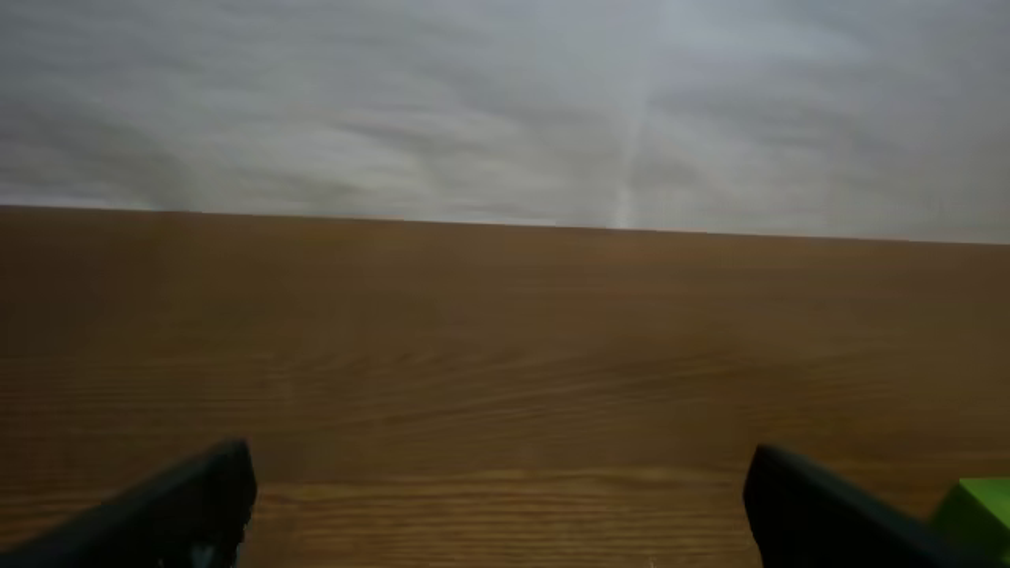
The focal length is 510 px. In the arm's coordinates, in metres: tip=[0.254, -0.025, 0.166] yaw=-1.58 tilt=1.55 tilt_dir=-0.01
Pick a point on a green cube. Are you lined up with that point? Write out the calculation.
Green cube: pixel (982, 508)
Where the gripper would land if lowered vertically: below the image
Error right in the image ≈ 0.203 m
Error up in the image ≈ 0.084 m
Image right, in the arm's axes = (cos(yaw), sin(yaw)) = (cos(-1.58), sin(-1.58)) = (-0.009, -1.000)
Image up, in the arm's axes = (-sin(yaw), cos(yaw)) = (1.000, -0.009)
Move = error right × image right + error up × image up = 0.203 × (-0.009, -1.000) + 0.084 × (1.000, -0.009) = (0.082, -0.204) m
Goal = tip + move = (0.254, -0.025) + (0.082, -0.204) = (0.336, -0.229) m
Length of the move = √(0.082² + (-0.204)²) = 0.220 m
Lined up (within 0.02 m)? 0.220 ≥ 0.02, so no
